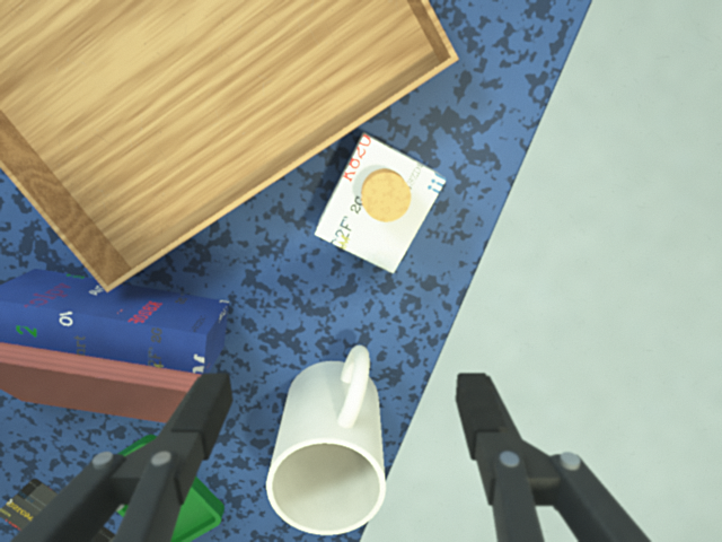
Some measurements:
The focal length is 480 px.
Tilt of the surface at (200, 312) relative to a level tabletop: 90 degrees
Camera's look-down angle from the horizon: 72 degrees
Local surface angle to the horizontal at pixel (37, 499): 0 degrees
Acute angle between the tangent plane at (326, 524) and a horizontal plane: 89 degrees
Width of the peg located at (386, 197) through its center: 3 centimeters
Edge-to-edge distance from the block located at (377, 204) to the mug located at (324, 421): 5 centimeters
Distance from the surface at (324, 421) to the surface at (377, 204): 13 centimeters
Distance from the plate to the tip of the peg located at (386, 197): 2 centimeters
